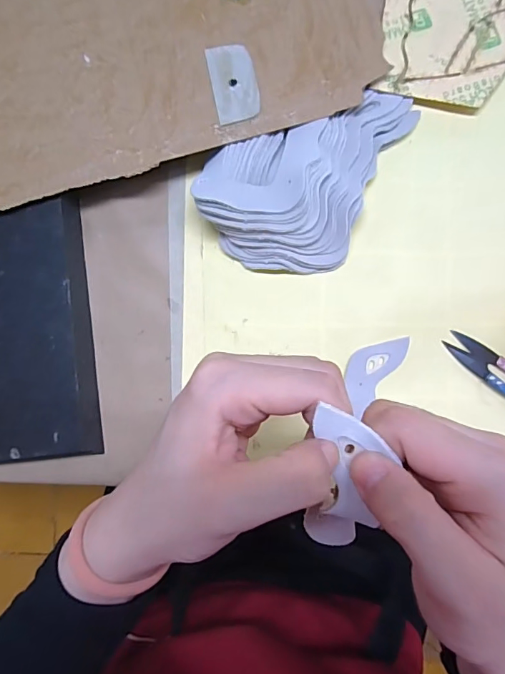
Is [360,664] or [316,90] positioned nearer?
[316,90]

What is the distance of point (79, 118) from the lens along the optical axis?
0.964ft

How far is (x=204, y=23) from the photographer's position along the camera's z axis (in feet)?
0.976

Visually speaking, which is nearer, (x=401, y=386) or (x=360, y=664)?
(x=401, y=386)

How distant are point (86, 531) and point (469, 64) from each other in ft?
1.182

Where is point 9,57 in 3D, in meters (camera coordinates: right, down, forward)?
(-0.162, -0.186, 0.299)

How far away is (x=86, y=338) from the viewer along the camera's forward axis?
1.003 feet

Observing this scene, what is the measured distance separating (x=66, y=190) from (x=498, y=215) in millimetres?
285

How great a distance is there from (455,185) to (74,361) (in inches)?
10.95

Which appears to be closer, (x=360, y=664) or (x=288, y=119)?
(x=288, y=119)

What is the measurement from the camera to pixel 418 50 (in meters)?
0.301

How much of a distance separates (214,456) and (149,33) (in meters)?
0.285

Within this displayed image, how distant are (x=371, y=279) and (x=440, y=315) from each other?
0.051 meters

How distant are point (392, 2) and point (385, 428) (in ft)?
0.977

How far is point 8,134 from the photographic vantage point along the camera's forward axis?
0.967 feet

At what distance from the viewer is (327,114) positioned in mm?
292

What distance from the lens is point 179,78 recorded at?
29.5cm

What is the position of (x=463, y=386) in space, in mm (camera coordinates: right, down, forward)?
(138, 32, 293)

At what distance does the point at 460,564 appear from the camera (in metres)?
0.147

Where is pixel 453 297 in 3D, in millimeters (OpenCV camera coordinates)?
(134, -26, 299)

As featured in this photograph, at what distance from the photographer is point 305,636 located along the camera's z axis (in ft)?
1.214
